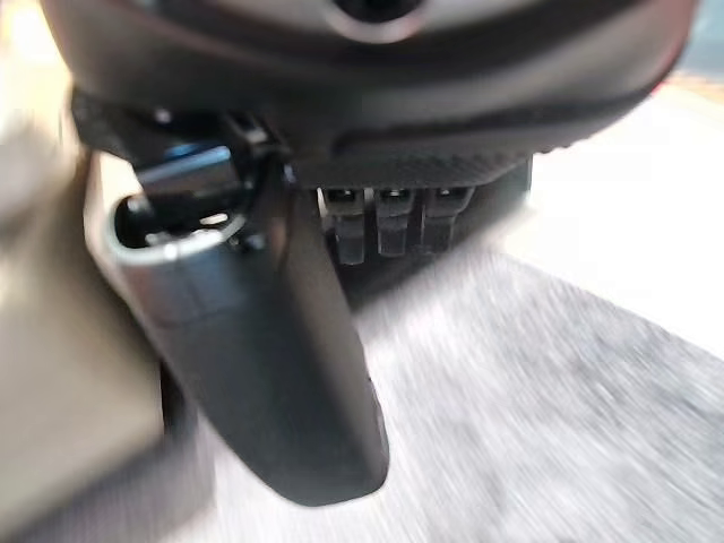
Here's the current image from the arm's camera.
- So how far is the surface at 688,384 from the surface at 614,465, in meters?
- 0.133 meters.
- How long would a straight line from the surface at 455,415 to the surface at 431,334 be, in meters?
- 0.139 meters.
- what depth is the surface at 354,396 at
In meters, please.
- 0.089 meters.
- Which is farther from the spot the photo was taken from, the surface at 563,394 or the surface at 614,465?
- The surface at 563,394.
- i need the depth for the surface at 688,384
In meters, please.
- 0.378 meters.
